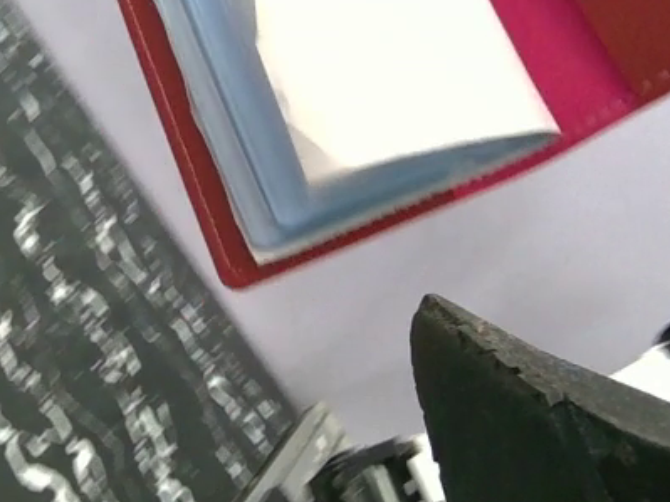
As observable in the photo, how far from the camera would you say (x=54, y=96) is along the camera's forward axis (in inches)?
28.89

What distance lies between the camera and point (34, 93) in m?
0.70

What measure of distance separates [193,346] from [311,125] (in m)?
0.55

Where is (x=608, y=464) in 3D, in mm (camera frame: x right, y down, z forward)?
(29, 23, 86)

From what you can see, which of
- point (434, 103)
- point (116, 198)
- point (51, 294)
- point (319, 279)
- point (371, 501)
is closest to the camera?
point (434, 103)

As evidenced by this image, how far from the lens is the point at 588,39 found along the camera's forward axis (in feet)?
0.55

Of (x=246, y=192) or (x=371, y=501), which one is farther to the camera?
(x=371, y=501)

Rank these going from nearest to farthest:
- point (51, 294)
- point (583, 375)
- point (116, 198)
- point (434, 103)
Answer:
point (583, 375)
point (434, 103)
point (51, 294)
point (116, 198)

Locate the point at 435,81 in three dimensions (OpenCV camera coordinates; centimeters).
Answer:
(2.0, -3.5, 15.6)

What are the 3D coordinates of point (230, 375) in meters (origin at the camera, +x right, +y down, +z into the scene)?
(-0.102, 0.120, 0.701)

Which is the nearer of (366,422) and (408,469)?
(408,469)

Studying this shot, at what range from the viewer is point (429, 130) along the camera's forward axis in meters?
0.15

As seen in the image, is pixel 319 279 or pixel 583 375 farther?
pixel 319 279

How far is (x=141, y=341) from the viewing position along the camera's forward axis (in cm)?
59.9

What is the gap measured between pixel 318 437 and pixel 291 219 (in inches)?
26.17

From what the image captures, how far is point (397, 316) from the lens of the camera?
2.570 feet

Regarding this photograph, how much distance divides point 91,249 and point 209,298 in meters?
0.18

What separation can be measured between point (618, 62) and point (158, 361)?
50.8 cm

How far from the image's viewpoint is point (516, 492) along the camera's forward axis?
0.11 meters

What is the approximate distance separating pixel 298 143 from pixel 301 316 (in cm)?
66.3

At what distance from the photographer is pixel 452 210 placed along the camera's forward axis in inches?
29.77

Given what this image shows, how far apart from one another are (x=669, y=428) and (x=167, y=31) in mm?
132

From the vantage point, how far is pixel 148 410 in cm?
55.2
